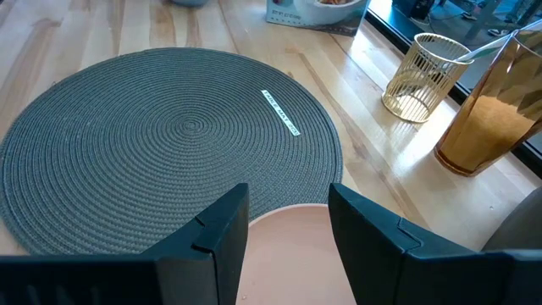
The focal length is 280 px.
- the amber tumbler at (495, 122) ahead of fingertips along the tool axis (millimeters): 188
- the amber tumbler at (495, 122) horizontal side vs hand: right
